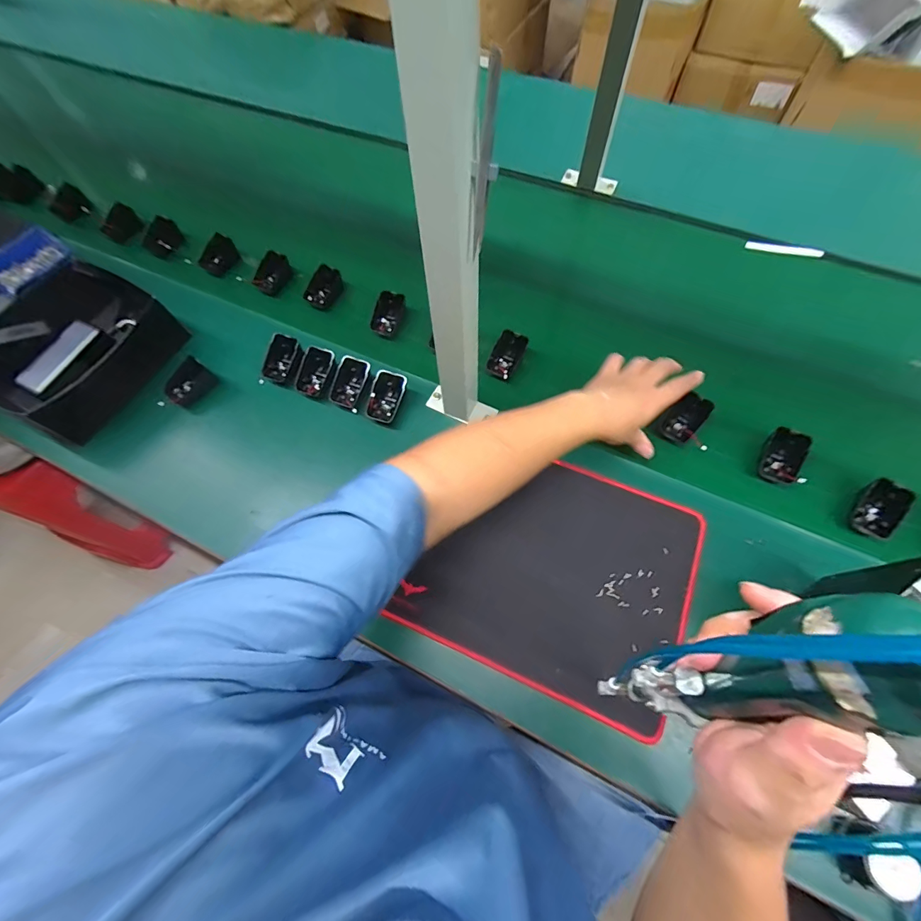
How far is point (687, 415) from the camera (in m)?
0.546
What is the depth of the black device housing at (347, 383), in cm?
62.7
